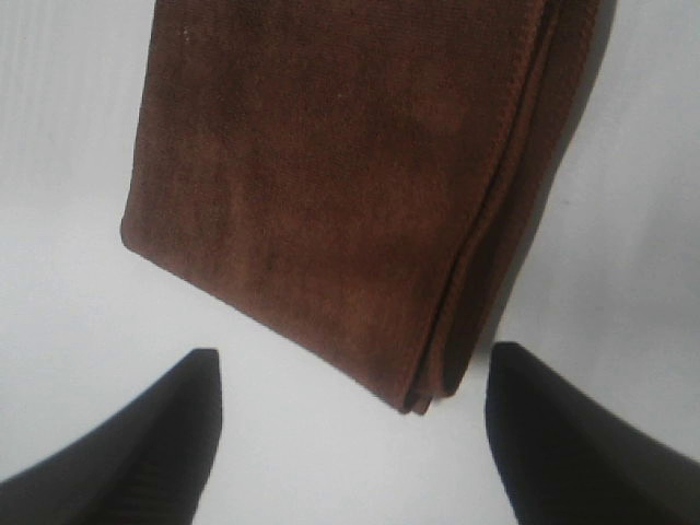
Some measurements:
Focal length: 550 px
(1) Work out how far the spot at pixel (637,238) is from the camera's viewpoint.
a) 6.5 in
b) 10.3 in
Solution: a
(2) Which one's nearer, the spot at pixel (208,316) or the spot at pixel (481,448)?
a) the spot at pixel (481,448)
b) the spot at pixel (208,316)
Solution: a
(3) The spot at pixel (189,51) — depth?
a) 2.4 in
b) 4.7 in
c) 17.8 in
d) 9.1 in
Solution: d
(4) Relative to the spot at pixel (238,173), how far back does the spot at pixel (62,319) sit?
a) 1.9 in
b) 3.8 in
c) 15.1 in
d) 7.6 in
Solution: b
(5) Measure the straight-line distance from the spot at pixel (637,238) to the spot at pixel (189,51).
a) 7.3 in
b) 12.2 in
Solution: a
(6) How far back from the lens is the spot at pixel (487,159)?
a) 6.7 in
b) 9.8 in
c) 14.3 in
d) 4.6 in
Solution: a
(7) what's the real distance the spot at pixel (481,448) to the spot at pixel (208,316)
a) 5.2 in
b) 8.7 in
Solution: a
(8) Distance between the spot at pixel (487,159) and the spot at pixel (238,173) please
a) 2.4 in
b) 4.1 in
Solution: b
